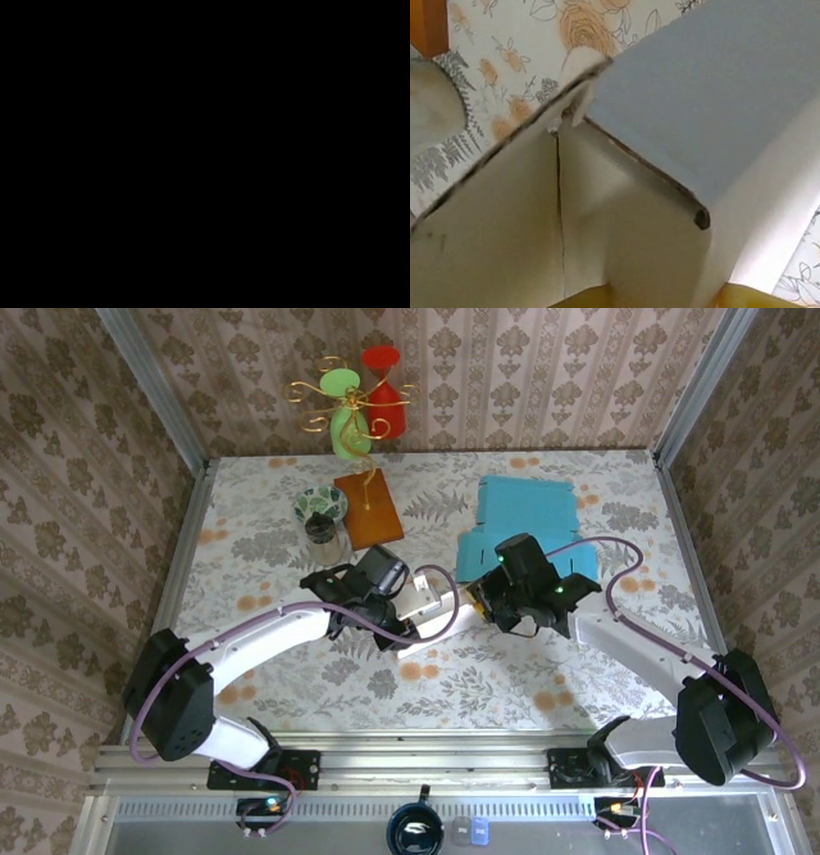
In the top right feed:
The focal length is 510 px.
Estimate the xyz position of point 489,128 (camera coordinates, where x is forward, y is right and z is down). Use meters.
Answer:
(0.401, -0.096, -0.020)

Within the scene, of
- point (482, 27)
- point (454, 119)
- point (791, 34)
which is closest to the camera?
point (791, 34)

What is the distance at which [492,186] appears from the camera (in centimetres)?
7.3

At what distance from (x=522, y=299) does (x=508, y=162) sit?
2.9 cm

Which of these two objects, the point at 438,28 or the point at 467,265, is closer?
the point at 467,265

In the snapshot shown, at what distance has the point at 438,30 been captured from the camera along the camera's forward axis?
0.36 meters

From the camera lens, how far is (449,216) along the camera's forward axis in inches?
2.74

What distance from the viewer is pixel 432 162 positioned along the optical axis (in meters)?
0.54

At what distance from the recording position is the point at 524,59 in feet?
1.04

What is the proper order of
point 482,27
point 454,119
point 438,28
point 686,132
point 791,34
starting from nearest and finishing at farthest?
point 686,132, point 791,34, point 482,27, point 438,28, point 454,119

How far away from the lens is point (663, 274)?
2.96 inches

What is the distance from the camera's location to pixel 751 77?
0.266 feet

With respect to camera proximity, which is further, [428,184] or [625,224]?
[428,184]

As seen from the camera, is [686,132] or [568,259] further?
[568,259]

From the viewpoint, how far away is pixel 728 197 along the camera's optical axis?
0.07m

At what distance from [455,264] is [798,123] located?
2.17 inches

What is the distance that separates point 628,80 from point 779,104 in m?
0.02

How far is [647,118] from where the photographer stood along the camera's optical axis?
2.85 inches

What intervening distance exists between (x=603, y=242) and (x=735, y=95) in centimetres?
3.1

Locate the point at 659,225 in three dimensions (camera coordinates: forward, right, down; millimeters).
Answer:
(70, 6, 10)

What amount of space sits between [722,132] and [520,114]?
0.969 ft

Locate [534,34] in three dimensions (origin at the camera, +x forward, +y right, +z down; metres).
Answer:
(0.296, -0.046, -0.070)
